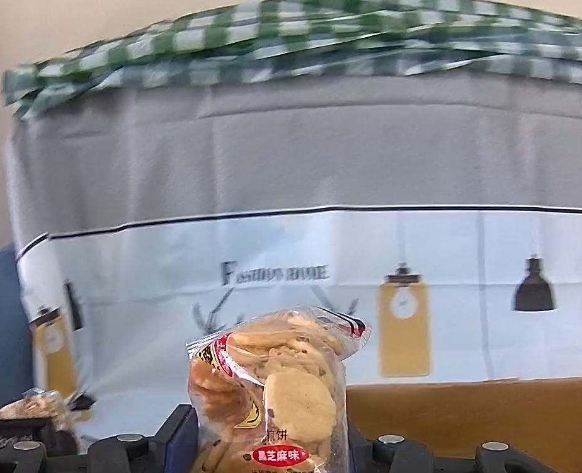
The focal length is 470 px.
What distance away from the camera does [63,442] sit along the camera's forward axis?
17.3 centimetres

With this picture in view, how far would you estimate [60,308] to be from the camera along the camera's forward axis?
49.2 cm

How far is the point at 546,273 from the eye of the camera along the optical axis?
0.518 meters

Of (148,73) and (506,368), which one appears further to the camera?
(148,73)

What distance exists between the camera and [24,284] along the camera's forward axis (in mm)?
482

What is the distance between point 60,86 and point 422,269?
503mm

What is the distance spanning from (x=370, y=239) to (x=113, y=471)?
19.42 inches

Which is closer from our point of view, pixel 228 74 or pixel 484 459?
pixel 484 459

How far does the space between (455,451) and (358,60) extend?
1.426 ft

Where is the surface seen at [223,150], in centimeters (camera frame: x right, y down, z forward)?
(-8.1, -10.6, 56.3)

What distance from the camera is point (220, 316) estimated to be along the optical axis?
0.541 metres

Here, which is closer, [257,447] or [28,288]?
[257,447]

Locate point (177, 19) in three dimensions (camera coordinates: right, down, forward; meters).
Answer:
(-0.158, -0.324, 0.629)

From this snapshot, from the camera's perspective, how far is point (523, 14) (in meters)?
0.638

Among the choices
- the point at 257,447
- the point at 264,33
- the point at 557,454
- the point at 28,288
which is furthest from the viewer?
the point at 264,33

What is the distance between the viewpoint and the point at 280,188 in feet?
1.841

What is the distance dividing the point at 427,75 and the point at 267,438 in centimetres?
53.3

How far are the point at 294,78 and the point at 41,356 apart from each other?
43.3 cm

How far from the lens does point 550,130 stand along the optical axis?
0.534m

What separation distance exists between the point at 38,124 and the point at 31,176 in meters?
0.073

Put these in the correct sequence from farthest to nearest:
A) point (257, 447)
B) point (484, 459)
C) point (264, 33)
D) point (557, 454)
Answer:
1. point (264, 33)
2. point (557, 454)
3. point (257, 447)
4. point (484, 459)

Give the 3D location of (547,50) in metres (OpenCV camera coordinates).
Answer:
(0.335, -0.255, 0.521)

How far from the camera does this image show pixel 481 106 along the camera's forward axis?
53.8 cm
